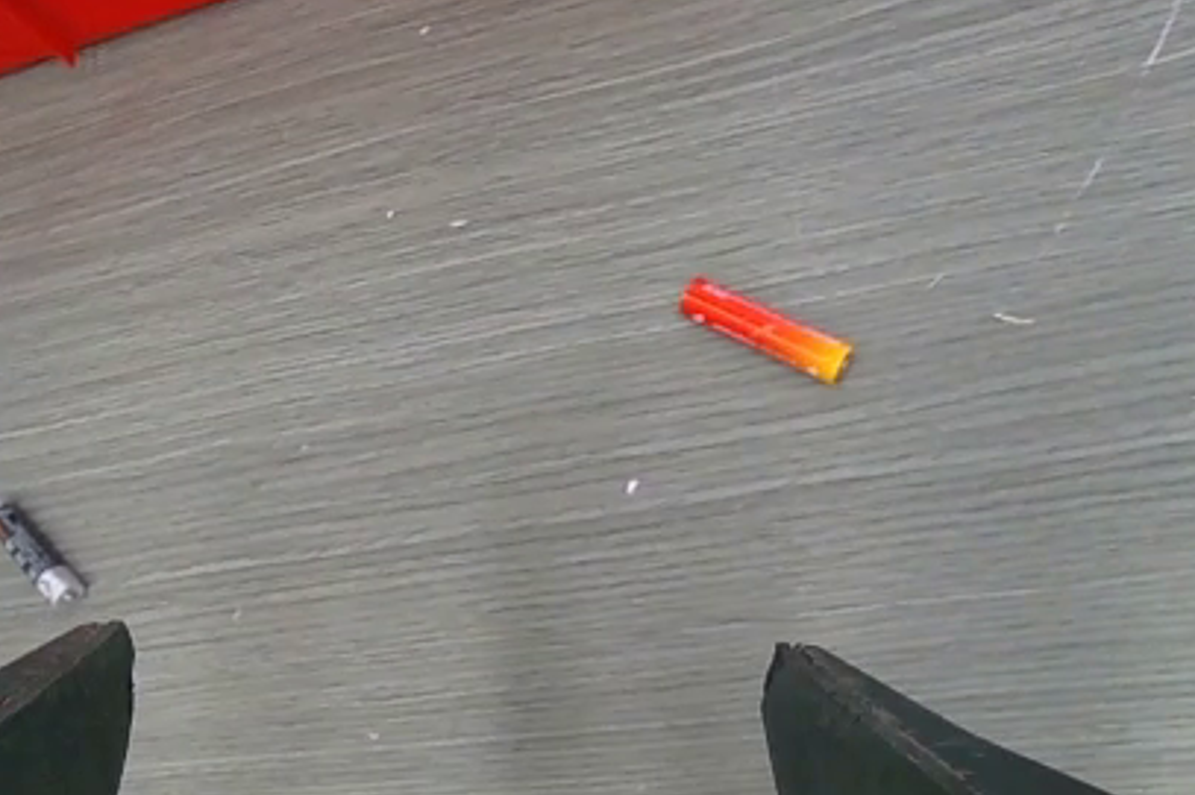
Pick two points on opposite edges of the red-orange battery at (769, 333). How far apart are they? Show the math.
True size ≈ 4.4 cm
Endpoints: (681, 294), (847, 368)
Size in pixels = √((847 - 681)² + (368 - 294)²) = 182 px
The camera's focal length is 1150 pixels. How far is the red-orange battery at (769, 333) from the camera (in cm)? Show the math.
Distance = focal length · true size / size in pixels = 1150 · 4.4 / 182 = 27.8 cm
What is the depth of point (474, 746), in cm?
28.6
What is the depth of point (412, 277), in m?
0.318
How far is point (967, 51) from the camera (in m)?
0.279
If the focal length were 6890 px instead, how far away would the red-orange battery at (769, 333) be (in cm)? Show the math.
Distance = focal length · true size / size in pixels = 6890 · 4.4 / 182 = 166.6 cm
